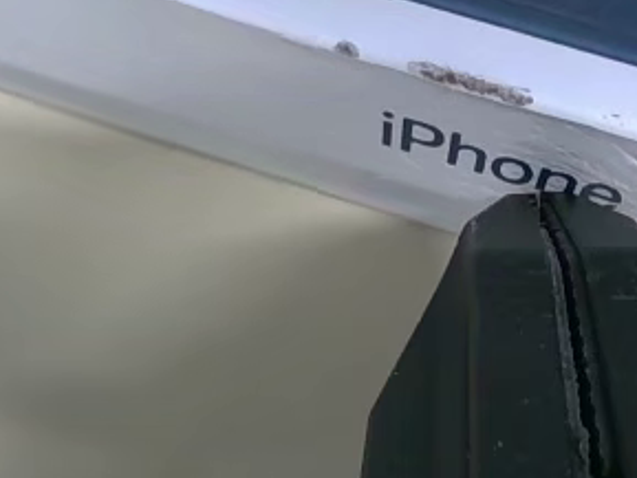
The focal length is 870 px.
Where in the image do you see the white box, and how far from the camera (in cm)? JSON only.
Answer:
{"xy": [38, 82], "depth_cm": 13.0}

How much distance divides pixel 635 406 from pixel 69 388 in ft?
0.261

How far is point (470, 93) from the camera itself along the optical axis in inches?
3.38

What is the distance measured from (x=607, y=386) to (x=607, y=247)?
0.019 metres

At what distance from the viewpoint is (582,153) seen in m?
0.088

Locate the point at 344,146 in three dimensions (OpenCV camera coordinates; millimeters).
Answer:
(3, -11, 106)

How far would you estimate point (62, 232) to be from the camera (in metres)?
0.129

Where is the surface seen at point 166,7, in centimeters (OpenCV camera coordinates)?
(-1.6, -2.5, 9.4)

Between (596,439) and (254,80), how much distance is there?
0.191ft

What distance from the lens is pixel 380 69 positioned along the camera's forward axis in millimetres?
88

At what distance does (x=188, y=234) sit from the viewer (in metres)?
0.128

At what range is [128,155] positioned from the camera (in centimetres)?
13.5

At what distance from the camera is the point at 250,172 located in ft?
0.434

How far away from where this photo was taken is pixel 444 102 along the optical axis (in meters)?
0.089
